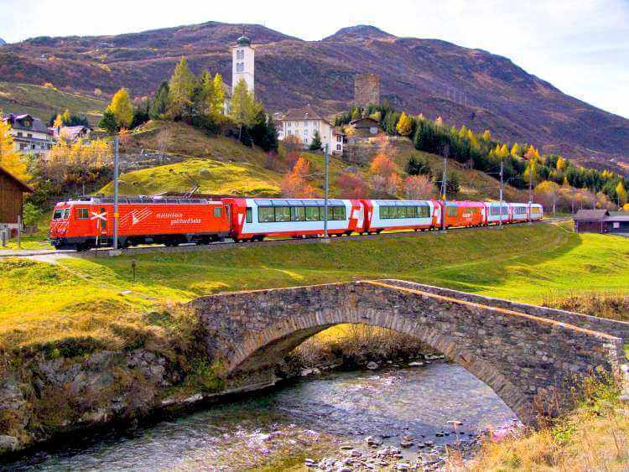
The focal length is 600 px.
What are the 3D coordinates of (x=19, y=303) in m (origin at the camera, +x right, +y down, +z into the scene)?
(-10.85, 2.50, 22.11)

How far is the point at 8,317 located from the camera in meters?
20.2

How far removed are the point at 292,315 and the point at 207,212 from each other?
18.0 metres

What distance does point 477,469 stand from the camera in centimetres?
1249

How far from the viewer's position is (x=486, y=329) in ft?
52.2

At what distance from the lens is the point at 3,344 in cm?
1816

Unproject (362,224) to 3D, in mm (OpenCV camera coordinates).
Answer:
(3904, -951, 48656)

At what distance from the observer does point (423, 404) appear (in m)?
20.9

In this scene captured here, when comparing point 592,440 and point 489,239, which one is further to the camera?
point 489,239

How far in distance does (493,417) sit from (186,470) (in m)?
9.89

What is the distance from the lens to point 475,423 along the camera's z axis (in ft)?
62.2

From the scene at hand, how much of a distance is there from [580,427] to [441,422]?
707cm

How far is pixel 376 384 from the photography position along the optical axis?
917 inches

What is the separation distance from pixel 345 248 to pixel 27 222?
79.8 ft

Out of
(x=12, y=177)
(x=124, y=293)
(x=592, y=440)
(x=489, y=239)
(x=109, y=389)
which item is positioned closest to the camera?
(x=592, y=440)

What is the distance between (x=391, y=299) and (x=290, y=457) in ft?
17.7

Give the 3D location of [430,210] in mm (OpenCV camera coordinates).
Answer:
(10950, -2451, 56656)

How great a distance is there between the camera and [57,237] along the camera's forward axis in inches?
1245

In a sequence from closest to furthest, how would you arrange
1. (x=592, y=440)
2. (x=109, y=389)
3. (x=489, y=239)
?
1. (x=592, y=440)
2. (x=109, y=389)
3. (x=489, y=239)

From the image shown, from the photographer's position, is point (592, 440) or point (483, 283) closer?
point (592, 440)

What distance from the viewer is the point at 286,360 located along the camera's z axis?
25219 mm

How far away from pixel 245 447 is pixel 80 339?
259 inches

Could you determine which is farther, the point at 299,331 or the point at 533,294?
the point at 533,294
